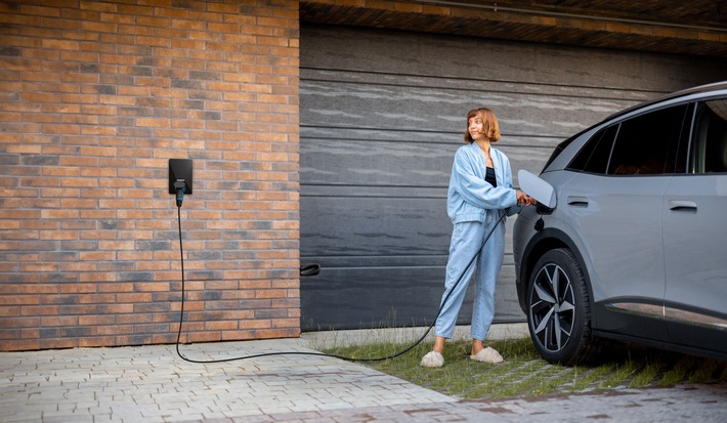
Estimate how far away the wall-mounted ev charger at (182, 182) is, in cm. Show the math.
Edge pixels: (180, 158), (180, 207)
Real span ≈ 39.6 cm
Span in pixels = 207 − 158 = 49 px
Focal length ≈ 890 px
Distance = focal length × real span ÷ span in pixels = 890 × 39.6 ÷ 49 = 719.3 cm
